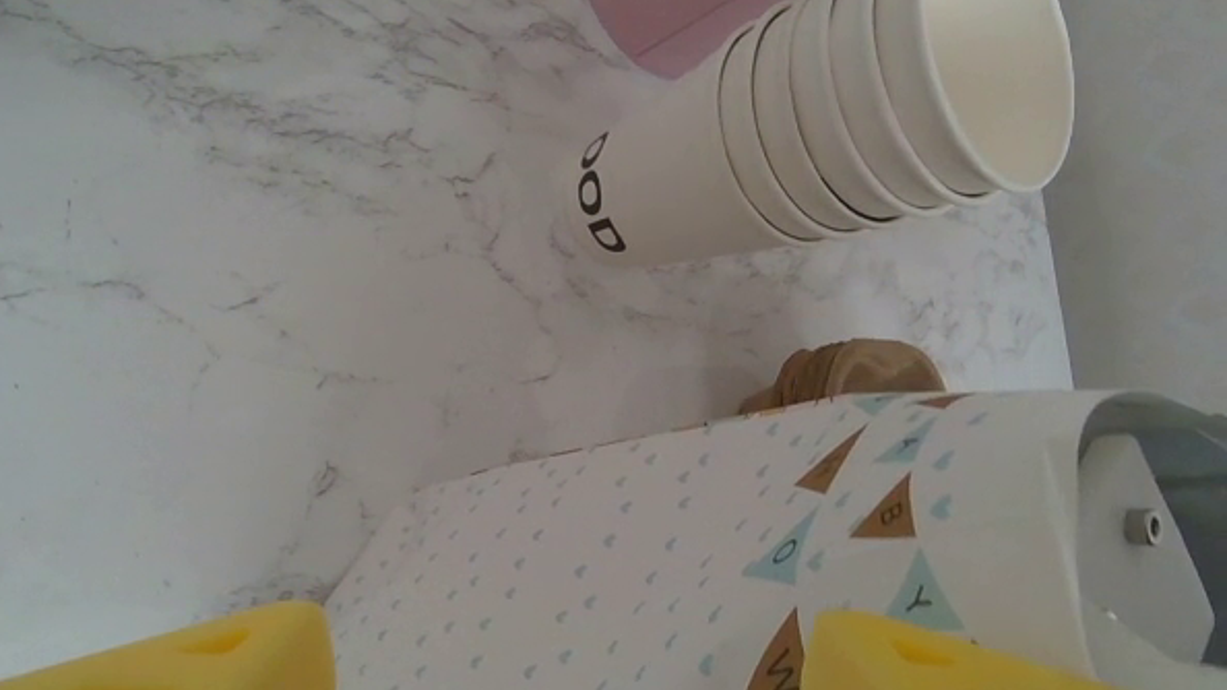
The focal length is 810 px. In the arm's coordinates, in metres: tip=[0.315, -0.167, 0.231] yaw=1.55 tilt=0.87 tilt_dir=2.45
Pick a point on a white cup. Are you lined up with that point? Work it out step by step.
White cup: pixel (967, 13)
Spot straight below the gripper: (191, 549)
Error right in the image ≈ 0.160 m
Error up in the image ≈ 0.158 m
Image right, in the arm's axes = (cos(yaw), sin(yaw)) = (cos(1.55), sin(1.55)) = (0.021, 1.000)
Image up, in the arm's axes = (-sin(yaw), cos(yaw)) = (-1.000, 0.021)
Move = error right · image right + error up · image up = 0.160 · (0.021, 1.000) + 0.158 · (-1.000, 0.021) = (-0.155, 0.163) m
Target = tip + move = (0.315, -0.167) + (-0.155, 0.163) = (0.160, -0.004) m
Length of the move = √((-0.155)² + 0.163²) = 0.225 m
Lined up (within 0.02 m)? 0.225 ≥ 0.02, so no
